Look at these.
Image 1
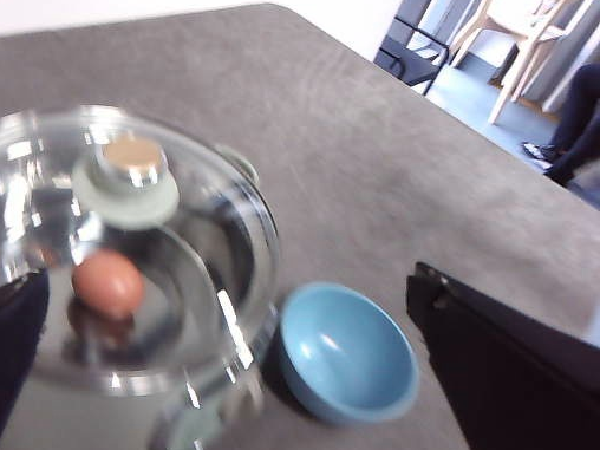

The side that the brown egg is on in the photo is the left.
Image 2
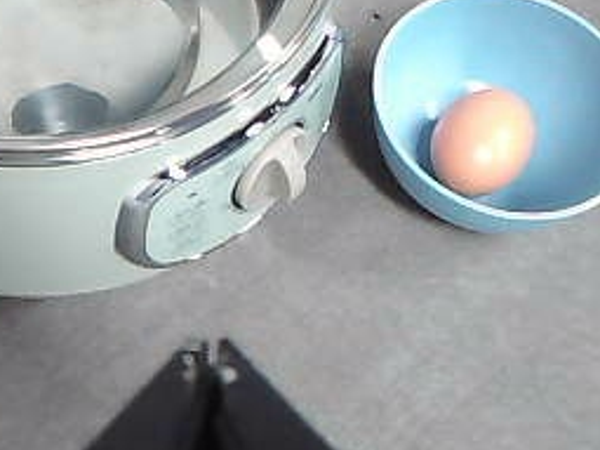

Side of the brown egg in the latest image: right.
